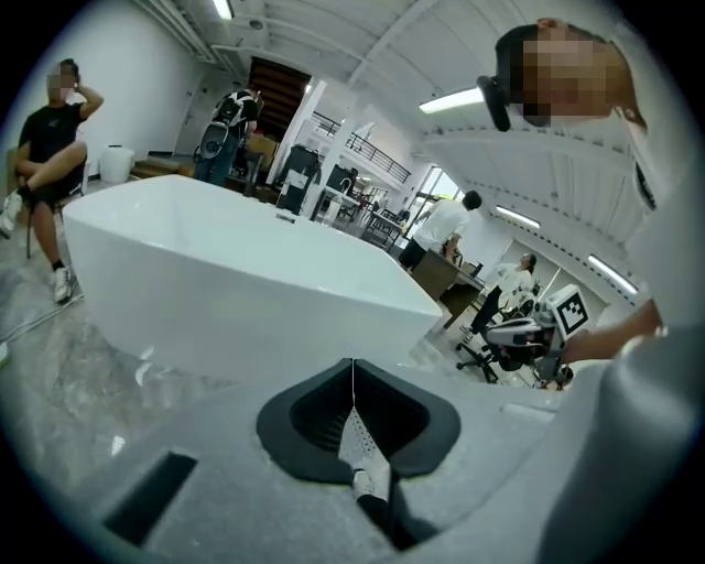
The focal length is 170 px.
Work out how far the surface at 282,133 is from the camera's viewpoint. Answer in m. Roughly 3.16 m from the viewpoint.
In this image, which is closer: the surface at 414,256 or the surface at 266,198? Looks like the surface at 414,256.
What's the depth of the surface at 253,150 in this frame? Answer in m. 2.16 m or so.
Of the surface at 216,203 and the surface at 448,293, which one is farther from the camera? That would be the surface at 448,293.
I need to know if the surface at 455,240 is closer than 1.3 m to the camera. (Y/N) N
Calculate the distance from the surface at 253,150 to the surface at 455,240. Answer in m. Roughly 3.38 m.
